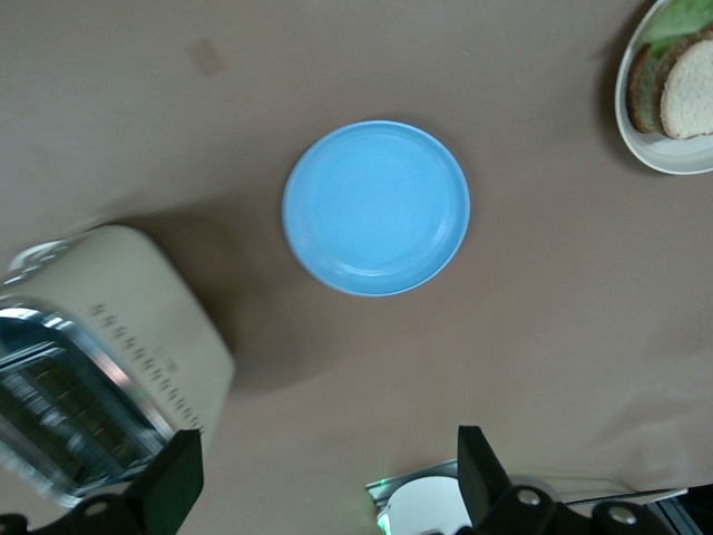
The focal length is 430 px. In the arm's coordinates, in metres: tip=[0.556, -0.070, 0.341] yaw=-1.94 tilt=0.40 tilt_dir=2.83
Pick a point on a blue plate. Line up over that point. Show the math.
Blue plate: pixel (377, 203)
Where the gripper would land: (341, 182)
Gap right in the picture ≈ 0.039 m
Gap up in the picture ≈ -0.025 m
Picture right, in the arm's axes = (cos(yaw), sin(yaw)) = (cos(-1.94), sin(-1.94)) = (-0.361, -0.933)
Picture up, in the arm's axes = (-sin(yaw), cos(yaw)) = (0.933, -0.361)
Move = gap right × picture right + gap up × picture up = 0.039 × (-0.361, -0.933) + (-0.025) × (0.933, -0.361) = (-0.037, -0.027) m
Target = tip + move = (0.556, -0.070) + (-0.037, -0.027) = (0.519, -0.097) m
Distance to move = √((-0.037)² + (-0.027)²) = 0.046 m
Lined up before the move (within 0.02 m)? 0.046 ≥ 0.02, so no
